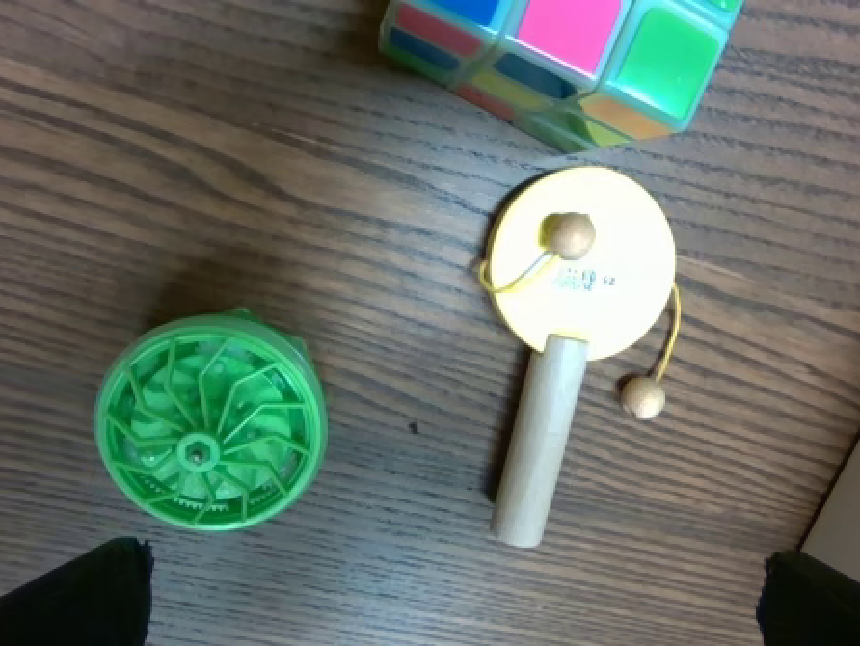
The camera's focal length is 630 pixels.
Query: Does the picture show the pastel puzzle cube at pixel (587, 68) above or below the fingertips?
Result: above
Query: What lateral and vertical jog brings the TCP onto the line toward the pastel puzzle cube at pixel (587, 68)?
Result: right by 2.2 cm; up by 6.8 cm
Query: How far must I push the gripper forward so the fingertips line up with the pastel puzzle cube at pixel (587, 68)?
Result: roughly 4.3 cm
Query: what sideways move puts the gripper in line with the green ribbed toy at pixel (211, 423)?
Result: left by 5.5 cm
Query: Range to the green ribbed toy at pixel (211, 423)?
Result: roughly 14.1 cm
